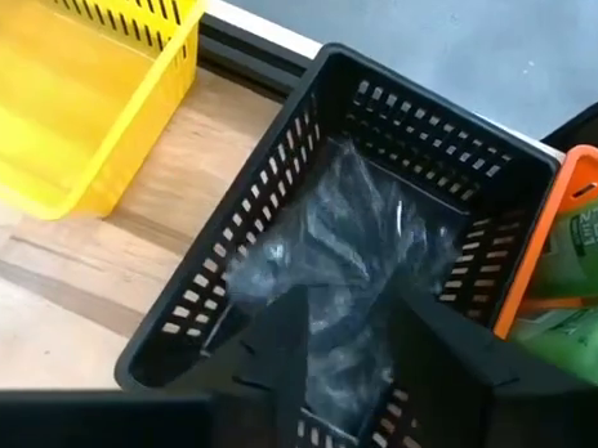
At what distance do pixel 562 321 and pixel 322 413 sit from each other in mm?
99

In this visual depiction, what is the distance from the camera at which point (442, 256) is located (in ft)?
0.651

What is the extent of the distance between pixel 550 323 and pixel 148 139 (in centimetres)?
18.8

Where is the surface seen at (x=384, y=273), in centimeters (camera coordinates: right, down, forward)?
(4.0, 2.3, 19.3)

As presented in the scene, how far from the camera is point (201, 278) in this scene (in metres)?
0.185

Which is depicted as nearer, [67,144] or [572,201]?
[572,201]

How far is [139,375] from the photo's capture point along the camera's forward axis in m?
0.141

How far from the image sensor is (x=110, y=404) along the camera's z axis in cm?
3.5

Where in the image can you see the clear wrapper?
(339, 331)

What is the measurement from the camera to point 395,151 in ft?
0.658

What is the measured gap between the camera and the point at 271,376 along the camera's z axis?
6.1 centimetres

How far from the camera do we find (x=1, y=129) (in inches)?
8.36

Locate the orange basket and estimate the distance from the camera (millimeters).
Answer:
[540,240], 153 millimeters

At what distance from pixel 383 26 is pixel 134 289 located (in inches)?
49.36

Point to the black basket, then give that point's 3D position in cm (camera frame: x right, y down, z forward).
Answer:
[281,162], at (-0.7, -2.6, 17.6)

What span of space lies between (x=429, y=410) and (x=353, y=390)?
102mm

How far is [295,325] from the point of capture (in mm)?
80

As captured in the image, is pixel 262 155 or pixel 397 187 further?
pixel 397 187

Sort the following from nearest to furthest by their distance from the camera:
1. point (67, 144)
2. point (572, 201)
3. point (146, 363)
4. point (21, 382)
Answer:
point (146, 363)
point (572, 201)
point (21, 382)
point (67, 144)

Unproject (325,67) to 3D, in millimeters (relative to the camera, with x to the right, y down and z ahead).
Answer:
(11, -64, 171)
